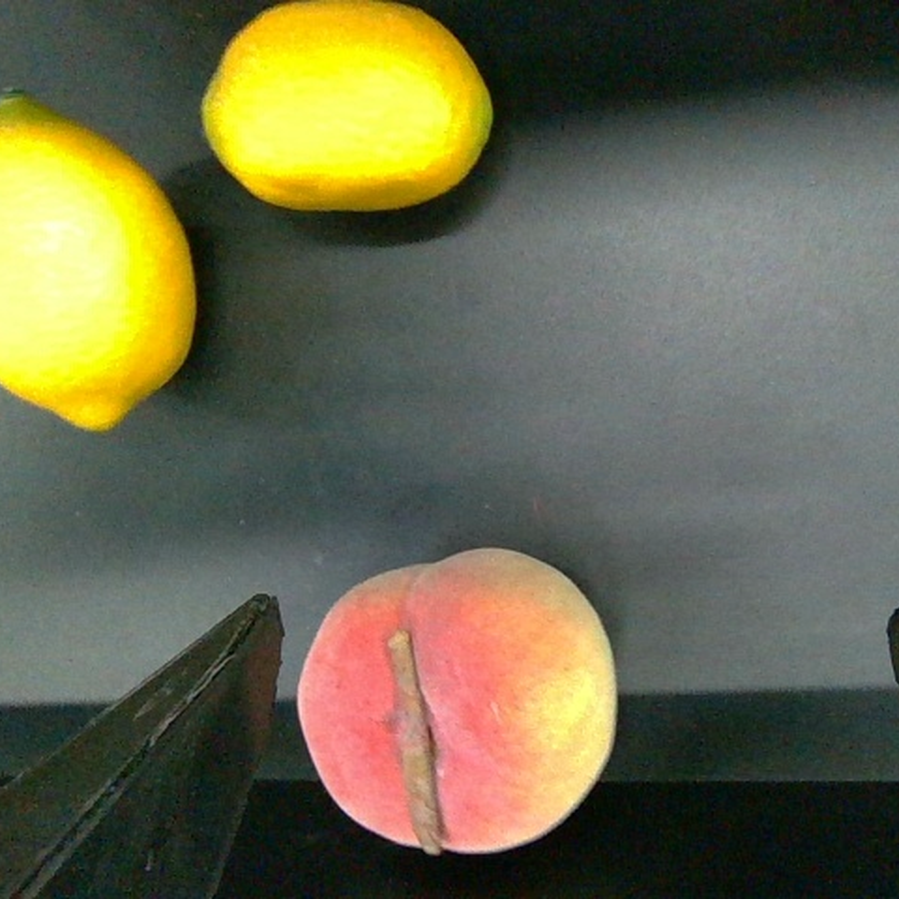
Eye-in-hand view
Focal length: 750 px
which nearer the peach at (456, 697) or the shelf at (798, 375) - the peach
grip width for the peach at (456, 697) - 7.9 cm
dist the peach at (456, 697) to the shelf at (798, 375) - 13.7 cm
